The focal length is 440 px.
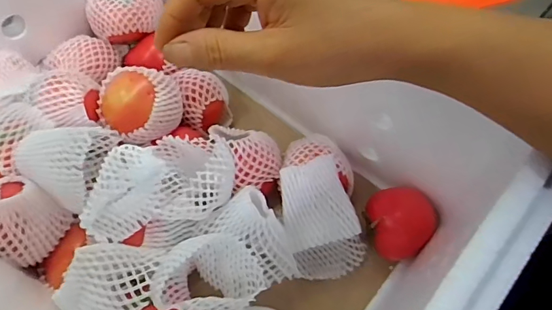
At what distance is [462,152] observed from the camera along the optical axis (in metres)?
0.33

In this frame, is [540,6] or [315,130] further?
[540,6]

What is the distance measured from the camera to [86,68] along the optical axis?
1.564ft

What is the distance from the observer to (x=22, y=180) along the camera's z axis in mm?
388

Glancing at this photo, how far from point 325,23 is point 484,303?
160mm

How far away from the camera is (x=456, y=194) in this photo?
37.8cm

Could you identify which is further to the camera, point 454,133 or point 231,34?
point 454,133

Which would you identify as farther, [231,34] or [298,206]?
[298,206]

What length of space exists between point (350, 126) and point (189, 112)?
0.566ft

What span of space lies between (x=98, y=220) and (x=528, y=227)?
31.8 cm

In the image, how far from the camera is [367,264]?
1.491ft

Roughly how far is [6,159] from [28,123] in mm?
38

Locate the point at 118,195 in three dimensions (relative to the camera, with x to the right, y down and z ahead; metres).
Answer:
(-0.135, 0.035, 0.378)

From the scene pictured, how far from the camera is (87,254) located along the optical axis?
0.34 metres

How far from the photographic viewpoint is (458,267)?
0.23 meters

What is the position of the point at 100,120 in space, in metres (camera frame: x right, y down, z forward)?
(-0.177, -0.035, 0.444)

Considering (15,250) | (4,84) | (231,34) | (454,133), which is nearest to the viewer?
(231,34)

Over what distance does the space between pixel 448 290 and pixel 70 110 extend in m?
0.36

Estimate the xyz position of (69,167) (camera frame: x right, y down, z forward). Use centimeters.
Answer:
(-16.9, 1.0, 36.0)

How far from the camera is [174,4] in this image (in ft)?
0.70

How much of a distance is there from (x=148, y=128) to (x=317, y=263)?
217mm

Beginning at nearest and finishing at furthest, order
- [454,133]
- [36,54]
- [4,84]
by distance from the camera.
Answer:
[454,133], [4,84], [36,54]

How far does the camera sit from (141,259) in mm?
362
